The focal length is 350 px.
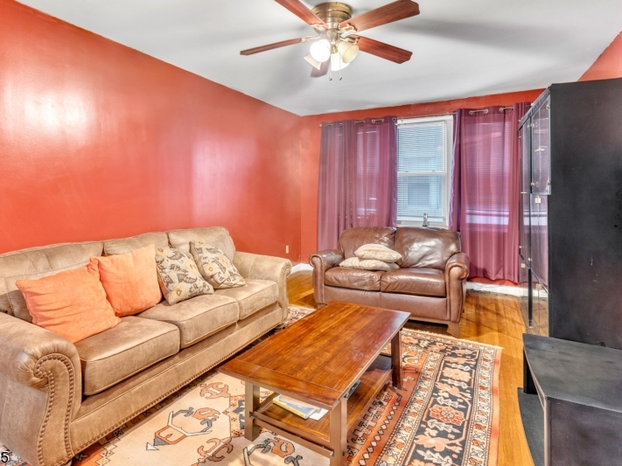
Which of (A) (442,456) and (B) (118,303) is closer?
(A) (442,456)

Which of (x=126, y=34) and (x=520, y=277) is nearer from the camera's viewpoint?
(x=126, y=34)

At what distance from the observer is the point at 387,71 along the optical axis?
3453mm

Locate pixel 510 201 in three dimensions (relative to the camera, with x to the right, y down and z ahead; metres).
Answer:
(2.34, -0.37, 4.22)

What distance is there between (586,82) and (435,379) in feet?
6.77

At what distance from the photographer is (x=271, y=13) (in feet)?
7.68

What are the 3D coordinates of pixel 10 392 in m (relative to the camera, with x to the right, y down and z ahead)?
(-1.37, 0.73, 1.57)

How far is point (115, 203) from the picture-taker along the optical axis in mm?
2826

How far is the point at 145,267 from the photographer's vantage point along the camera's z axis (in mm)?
2404

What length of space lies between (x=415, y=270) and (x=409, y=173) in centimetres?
181

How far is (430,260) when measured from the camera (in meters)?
3.82

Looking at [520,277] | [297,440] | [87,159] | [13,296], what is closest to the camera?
[297,440]

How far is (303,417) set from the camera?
1.67m

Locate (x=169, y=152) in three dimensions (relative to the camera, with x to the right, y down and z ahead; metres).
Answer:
(-1.34, -0.76, 3.29)

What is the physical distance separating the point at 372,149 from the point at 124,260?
142 inches

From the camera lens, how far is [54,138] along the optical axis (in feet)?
7.89

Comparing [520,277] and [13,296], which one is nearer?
[13,296]

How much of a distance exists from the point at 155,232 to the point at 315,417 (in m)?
2.21

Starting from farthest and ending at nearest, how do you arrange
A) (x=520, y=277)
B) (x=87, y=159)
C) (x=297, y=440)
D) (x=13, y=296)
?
(x=520, y=277) → (x=87, y=159) → (x=13, y=296) → (x=297, y=440)

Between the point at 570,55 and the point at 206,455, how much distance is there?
13.3ft

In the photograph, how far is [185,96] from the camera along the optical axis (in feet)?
11.2

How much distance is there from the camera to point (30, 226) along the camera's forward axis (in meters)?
2.29

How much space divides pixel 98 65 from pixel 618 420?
145 inches
